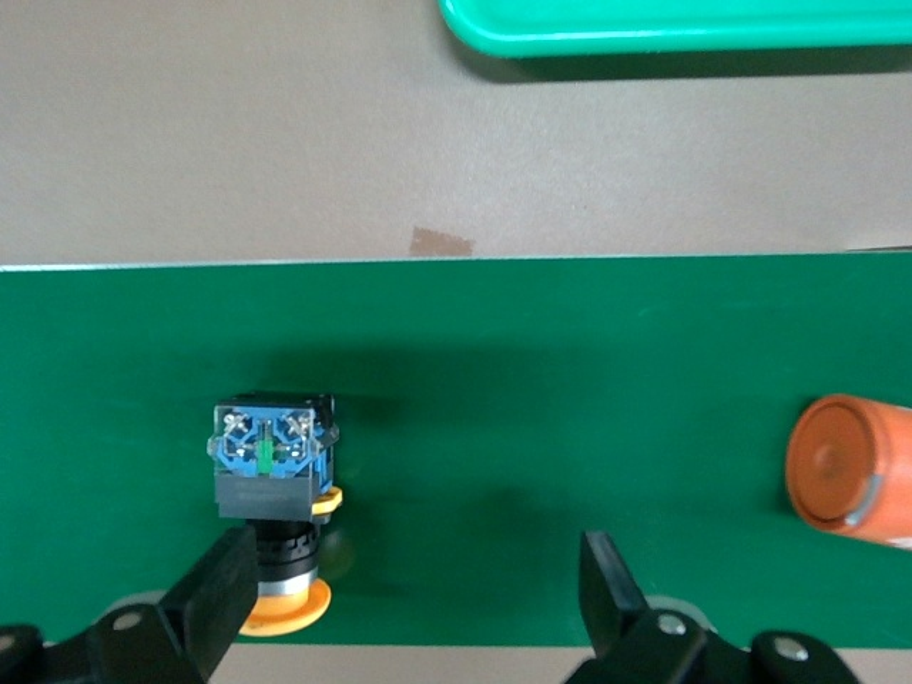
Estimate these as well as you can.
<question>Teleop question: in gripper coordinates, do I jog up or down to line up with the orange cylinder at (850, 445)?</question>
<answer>Up</answer>
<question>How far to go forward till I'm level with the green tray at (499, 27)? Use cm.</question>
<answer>8.7 centimeters</answer>
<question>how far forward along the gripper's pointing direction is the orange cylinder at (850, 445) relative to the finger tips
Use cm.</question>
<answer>1.1 centimeters</answer>
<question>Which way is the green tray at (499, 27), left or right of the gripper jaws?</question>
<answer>Right</answer>
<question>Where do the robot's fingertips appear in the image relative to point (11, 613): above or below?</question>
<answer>Above</answer>
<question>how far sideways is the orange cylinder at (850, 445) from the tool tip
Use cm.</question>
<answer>Right: 13.5 centimeters</answer>
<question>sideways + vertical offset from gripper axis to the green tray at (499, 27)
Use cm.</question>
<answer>Right: 2.8 centimeters and up: 18.4 centimeters</answer>
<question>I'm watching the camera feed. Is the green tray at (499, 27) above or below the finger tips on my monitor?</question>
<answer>Above</answer>
